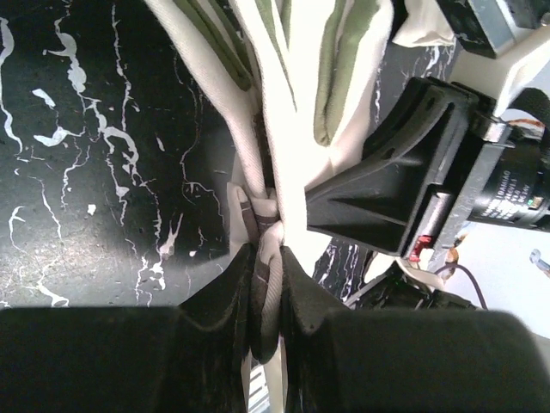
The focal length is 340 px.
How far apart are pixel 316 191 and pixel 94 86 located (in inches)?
5.55

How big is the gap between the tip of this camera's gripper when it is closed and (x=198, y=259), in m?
0.148

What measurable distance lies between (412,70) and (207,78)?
0.376m

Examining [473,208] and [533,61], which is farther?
[473,208]

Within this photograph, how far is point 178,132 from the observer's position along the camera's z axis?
0.230 metres

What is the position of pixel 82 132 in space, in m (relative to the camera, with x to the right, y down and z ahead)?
(-0.105, -0.044, 0.190)

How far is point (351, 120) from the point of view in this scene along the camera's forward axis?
19.5 cm

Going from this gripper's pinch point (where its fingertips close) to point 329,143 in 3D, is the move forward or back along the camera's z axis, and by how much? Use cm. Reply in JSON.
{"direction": "forward", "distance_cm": 4.3}

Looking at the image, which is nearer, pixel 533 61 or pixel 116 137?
pixel 533 61

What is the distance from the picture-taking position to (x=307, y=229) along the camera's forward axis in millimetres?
223

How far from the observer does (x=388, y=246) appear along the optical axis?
0.695 ft

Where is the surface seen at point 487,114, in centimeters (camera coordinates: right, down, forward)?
(11.0, -4.8, 16.8)

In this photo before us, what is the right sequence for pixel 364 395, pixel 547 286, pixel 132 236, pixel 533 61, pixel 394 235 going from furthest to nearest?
pixel 547 286
pixel 132 236
pixel 394 235
pixel 533 61
pixel 364 395

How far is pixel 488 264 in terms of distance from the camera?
2.512 ft

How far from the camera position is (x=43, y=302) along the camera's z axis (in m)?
0.209

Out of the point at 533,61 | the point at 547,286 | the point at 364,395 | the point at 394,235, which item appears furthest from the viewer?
the point at 547,286

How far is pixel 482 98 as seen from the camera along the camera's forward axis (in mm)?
175

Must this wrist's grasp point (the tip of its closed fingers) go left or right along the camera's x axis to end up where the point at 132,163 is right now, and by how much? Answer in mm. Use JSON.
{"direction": "left", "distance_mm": 87}

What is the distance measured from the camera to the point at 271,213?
136 mm

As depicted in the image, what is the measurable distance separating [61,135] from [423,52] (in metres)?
0.409

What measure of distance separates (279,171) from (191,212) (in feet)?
0.502

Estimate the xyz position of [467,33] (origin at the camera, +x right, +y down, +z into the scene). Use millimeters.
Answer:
(104, -92, 174)

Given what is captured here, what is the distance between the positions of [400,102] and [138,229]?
0.192m

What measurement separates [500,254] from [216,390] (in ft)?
2.838

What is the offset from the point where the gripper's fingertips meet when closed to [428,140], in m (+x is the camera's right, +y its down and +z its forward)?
(0.089, -0.057, 0.035)

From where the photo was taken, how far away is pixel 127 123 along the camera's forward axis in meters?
0.205

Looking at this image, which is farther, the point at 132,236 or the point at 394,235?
the point at 132,236
